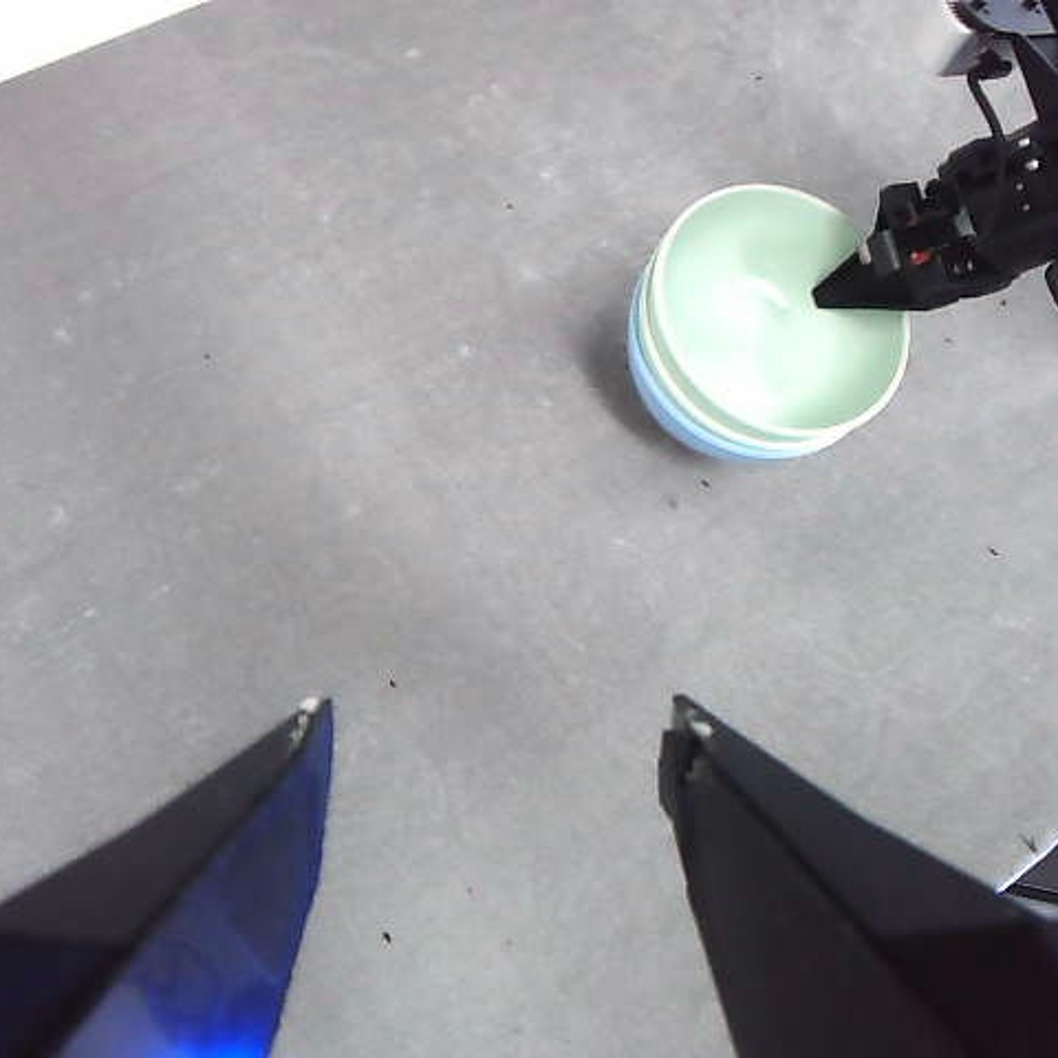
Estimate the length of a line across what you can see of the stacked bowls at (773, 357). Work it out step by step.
Physical size ≈ 14.6 cm
Edges: (689, 207), (823, 445)
Apparent size = √((823 - 689)² + (445 - 207)²) = 273 px
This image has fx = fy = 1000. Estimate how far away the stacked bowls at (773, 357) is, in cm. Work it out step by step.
Depth = focal length · physical size / apparent size = 1000 · 14.6 / 273 = 53.5 cm
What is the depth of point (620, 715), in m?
0.523
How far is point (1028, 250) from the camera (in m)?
0.458
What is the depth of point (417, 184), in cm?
68.6
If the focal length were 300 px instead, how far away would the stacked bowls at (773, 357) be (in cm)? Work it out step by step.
Depth = focal length · physical size / apparent size = 300 · 14.6 / 273 = 16.0 cm
